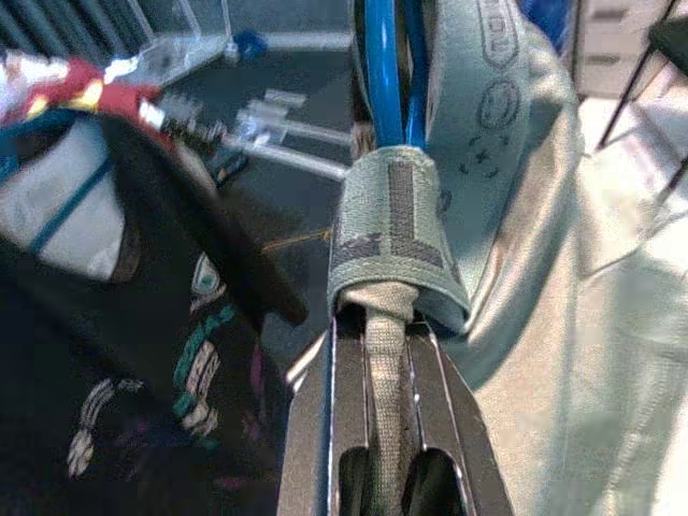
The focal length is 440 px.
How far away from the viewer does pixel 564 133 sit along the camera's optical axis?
5.74 inches

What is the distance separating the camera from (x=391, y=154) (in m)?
0.100

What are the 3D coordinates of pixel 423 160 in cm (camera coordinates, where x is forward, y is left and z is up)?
(10.3, -1.8, 2.2)

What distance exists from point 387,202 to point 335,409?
4.5 cm

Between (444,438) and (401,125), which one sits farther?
(401,125)

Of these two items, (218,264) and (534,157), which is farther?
(218,264)

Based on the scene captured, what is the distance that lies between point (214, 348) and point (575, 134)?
1.431ft

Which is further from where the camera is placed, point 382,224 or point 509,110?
point 509,110

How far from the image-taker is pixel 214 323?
495 millimetres

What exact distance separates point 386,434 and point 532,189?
0.101 metres

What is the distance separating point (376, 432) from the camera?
0.245 ft

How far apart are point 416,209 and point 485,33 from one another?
2.44 inches

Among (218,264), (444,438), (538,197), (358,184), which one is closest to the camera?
(444,438)

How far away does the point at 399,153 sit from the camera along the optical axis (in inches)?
3.98

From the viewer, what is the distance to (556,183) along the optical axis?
14.1cm

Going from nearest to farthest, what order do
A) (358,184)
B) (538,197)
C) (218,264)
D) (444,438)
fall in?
(444,438) → (358,184) → (538,197) → (218,264)

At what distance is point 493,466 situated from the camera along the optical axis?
0.215 feet

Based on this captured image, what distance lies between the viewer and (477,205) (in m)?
0.134

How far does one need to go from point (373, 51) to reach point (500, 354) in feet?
0.306

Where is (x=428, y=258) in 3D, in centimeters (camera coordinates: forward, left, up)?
(9.2, -1.7, -0.1)

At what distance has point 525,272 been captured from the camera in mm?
132

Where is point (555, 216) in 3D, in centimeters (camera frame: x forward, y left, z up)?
(13.9, -6.6, 1.2)
